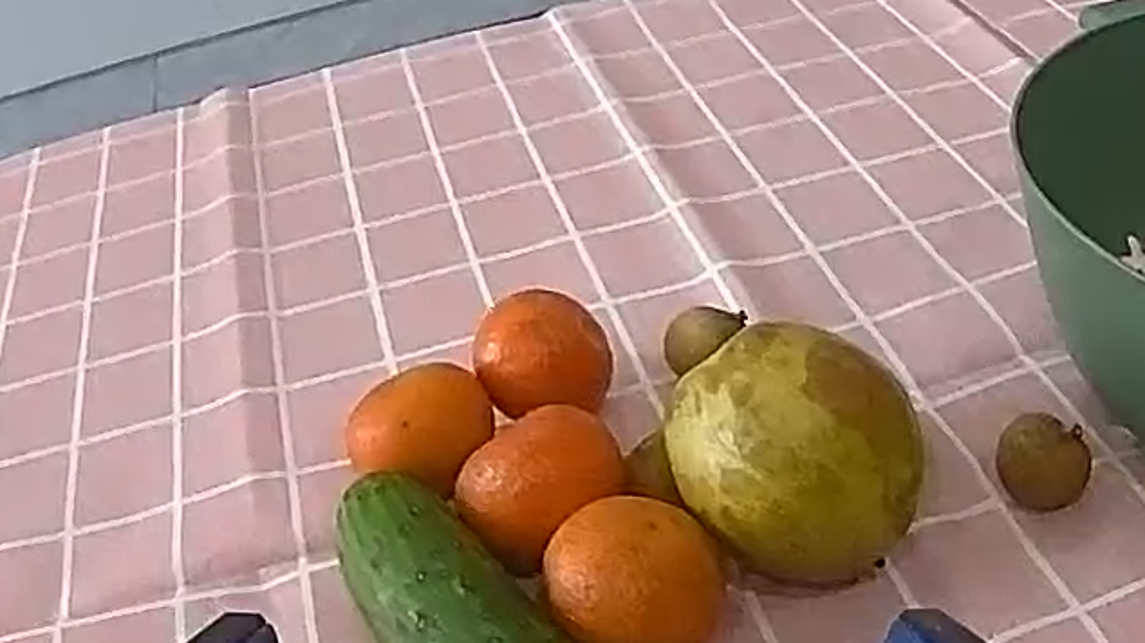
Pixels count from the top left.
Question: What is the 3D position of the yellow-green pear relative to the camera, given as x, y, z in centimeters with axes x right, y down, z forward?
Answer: (5.1, 3.2, 31.1)

